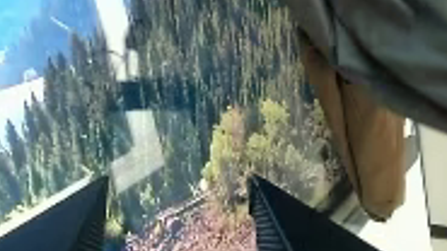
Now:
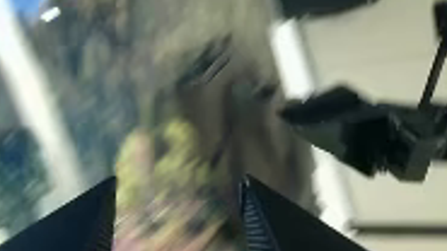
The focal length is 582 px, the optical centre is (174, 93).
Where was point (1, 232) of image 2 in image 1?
hidden
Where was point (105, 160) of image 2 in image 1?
[202, 130]
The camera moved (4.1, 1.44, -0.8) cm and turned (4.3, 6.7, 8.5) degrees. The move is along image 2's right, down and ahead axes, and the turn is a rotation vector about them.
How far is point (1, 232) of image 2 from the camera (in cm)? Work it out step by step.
In image 1: hidden, so can't triangulate
Estimated depth ≈ 49.5 cm
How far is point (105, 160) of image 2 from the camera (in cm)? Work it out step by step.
In image 1: (202, 130)
Lens distortion: small
Corrected for the turn = (202, 130) rotated by (-4.3, -6.7, -8.5) degrees = (143, 175)
Parallax in x = 143 - 105 = 38 px
Pixels from centre = 143 - 174 = -31 px
Depth = (focal length × move right - pixels from centre × move ahead) / parallax = (582 × 4.1 - (-31) × (-0.8)) / 38 = (2386.2 - 24.8) / 38 = 2361.4 / 38 = 62.1 cm
